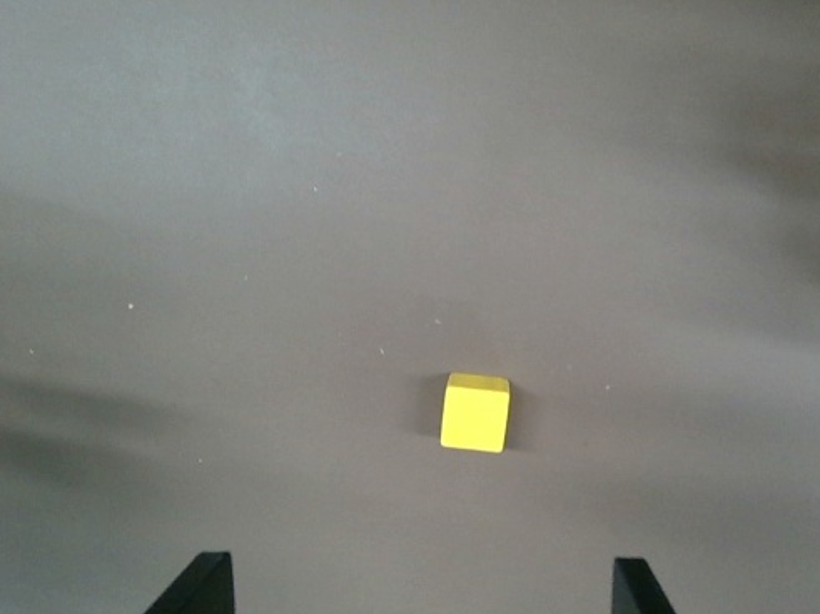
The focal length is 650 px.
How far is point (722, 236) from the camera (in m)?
0.516
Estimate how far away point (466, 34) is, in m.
0.496
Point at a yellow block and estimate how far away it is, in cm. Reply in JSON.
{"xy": [473, 412], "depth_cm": 50.3}
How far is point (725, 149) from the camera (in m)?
0.504
